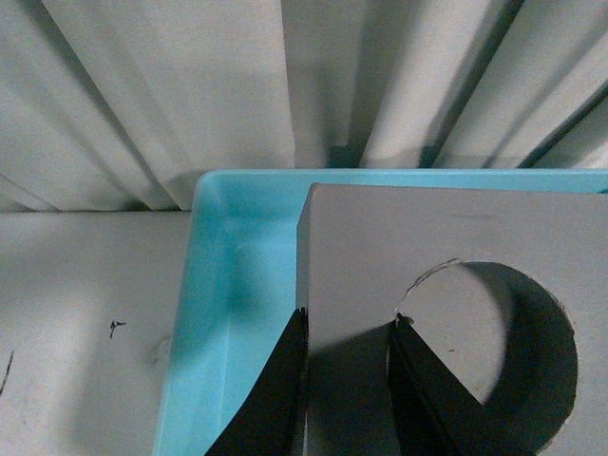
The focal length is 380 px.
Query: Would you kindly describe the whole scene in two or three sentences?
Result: A grey block-like object with a large round hole in it is in the foreground, with black gripper fingers reaching up from the bottom edge. Behind and below it is a light blue tray-like item on a pale surface with a few dark marks. Pale, curtain-like folds fill the background.
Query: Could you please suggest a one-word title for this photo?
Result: Gripper
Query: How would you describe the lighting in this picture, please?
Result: Soft and rather muted
Query: Tell me: the point at column 446, row 247 or the surface at column 376, row 155, which is nearer the camera?
Result: the point at column 446, row 247
